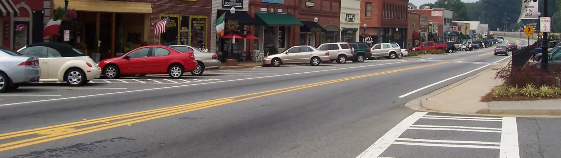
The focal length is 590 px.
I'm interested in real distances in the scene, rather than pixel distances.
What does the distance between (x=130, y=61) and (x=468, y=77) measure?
14776mm

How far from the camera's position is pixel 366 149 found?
882 centimetres

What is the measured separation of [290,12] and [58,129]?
1398 inches

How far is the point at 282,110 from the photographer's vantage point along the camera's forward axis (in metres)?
13.3

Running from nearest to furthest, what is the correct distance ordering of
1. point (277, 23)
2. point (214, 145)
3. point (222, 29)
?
point (214, 145) → point (222, 29) → point (277, 23)

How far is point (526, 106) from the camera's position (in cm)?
1346

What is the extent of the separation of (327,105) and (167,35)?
2095 centimetres

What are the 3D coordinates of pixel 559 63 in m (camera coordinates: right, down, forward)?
(9.72, -0.54, 20.69)

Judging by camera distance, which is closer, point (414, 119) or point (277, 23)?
point (414, 119)

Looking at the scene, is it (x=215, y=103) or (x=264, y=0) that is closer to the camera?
(x=215, y=103)

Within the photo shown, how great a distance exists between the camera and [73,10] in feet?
90.0

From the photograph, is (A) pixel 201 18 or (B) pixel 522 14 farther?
(A) pixel 201 18

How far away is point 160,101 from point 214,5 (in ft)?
74.6

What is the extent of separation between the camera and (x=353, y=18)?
58.9 meters

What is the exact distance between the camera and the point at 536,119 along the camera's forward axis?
1220cm

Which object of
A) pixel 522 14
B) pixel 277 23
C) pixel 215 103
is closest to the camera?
pixel 215 103

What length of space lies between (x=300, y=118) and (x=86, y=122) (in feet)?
13.5

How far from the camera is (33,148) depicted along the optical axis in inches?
327

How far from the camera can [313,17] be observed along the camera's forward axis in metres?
49.2

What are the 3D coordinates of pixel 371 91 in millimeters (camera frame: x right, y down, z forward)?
(2828, 385, 18359)

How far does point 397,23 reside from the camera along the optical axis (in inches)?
3041

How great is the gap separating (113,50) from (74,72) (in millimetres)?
13215

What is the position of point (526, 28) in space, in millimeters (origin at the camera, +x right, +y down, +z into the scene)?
(18045, -3722, 43562)
